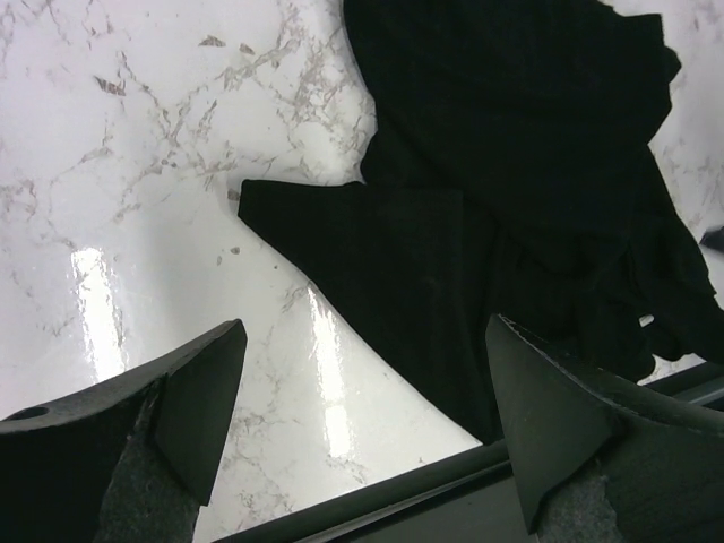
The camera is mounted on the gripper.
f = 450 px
| the black shirt at pixel (x=509, y=170) camera distance | 32.3 cm |
| how much farther the spot at pixel (x=445, y=438) is than the spot at pixel (x=396, y=265) | 5.3 cm |
| the spot at pixel (x=385, y=404) or the spot at pixel (x=184, y=428) nearer camera | the spot at pixel (x=184, y=428) |
| the spot at pixel (x=163, y=423) vs the spot at pixel (x=342, y=120) farther | the spot at pixel (x=342, y=120) |
